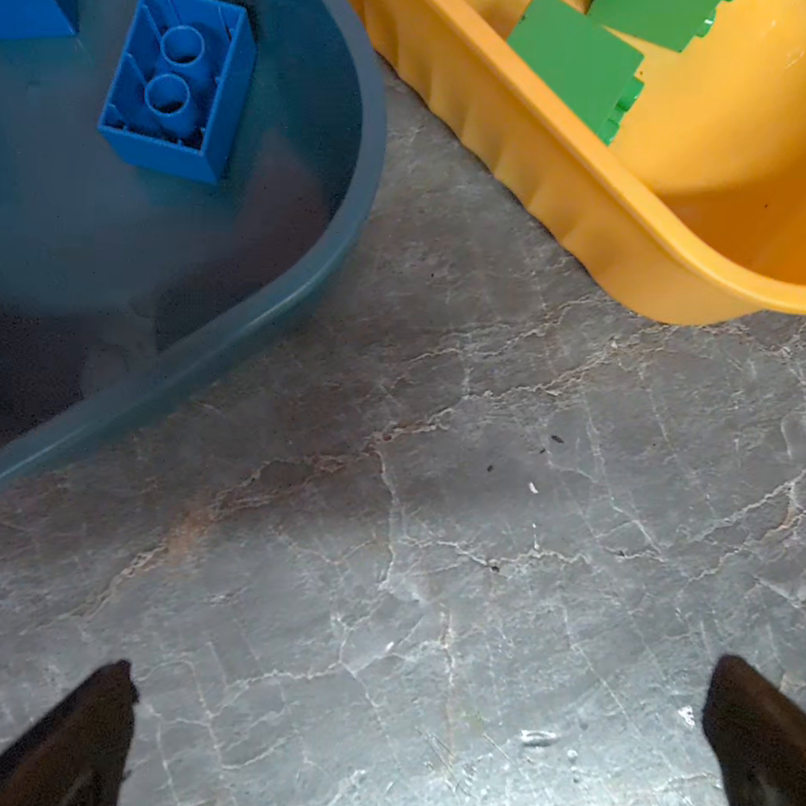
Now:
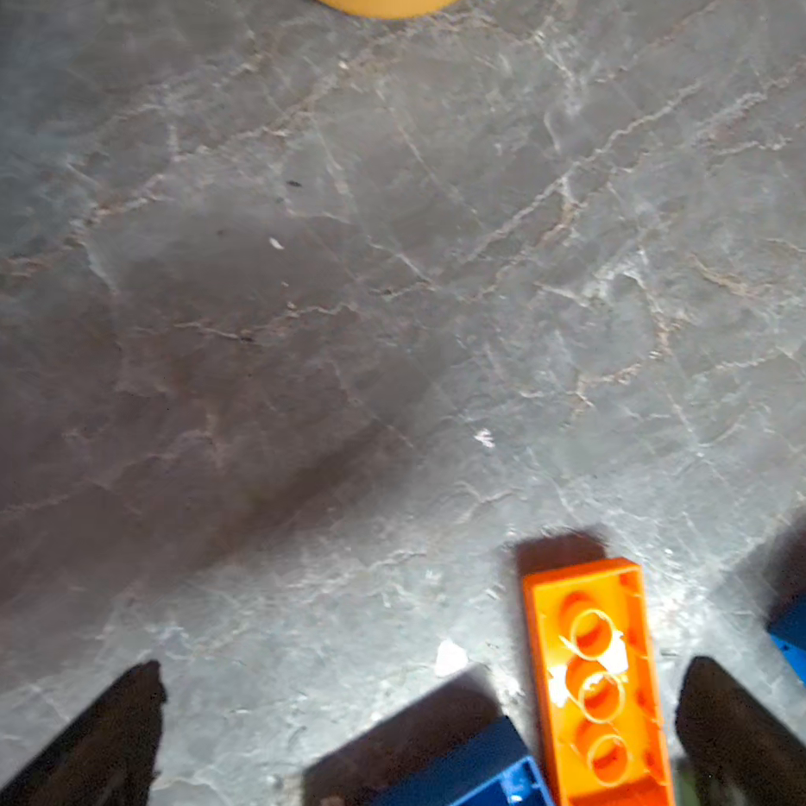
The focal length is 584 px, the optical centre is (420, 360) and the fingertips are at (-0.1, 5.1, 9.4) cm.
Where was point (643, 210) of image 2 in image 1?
out of view
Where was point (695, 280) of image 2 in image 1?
out of view
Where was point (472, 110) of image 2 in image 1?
[718, 405]
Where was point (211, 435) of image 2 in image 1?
[448, 649]
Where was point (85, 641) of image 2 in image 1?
out of view
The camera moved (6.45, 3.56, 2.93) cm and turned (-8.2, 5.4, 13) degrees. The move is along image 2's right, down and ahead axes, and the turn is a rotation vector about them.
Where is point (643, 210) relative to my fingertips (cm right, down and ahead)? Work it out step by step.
Match in image 1: out of view, so can't triangulate
Depth ≈ 18.5 cm
Right of the camera ≈ 7.1 cm
Down from the camera ≈ -4.4 cm
From the fingertips = (right, down, depth) − fingertips = (7.1, -4.4, 18.5) − (-0.1, 5.1, 9.4) = (7.2, -9.5, 9.1) cm
Between the fingers? no
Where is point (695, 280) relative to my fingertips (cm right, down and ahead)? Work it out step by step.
Match in image 1: out of view, so can't triangulate
Depth ≈ 18.6 cm
Right of the camera ≈ 8.8 cm
Down from the camera ≈ -2.4 cm
From the fingertips = (right, down, depth) − fingertips = (8.8, -2.4, 18.6) − (-0.1, 5.1, 9.4) = (8.9, -7.5, 9.2) cm
Between the fingers? no
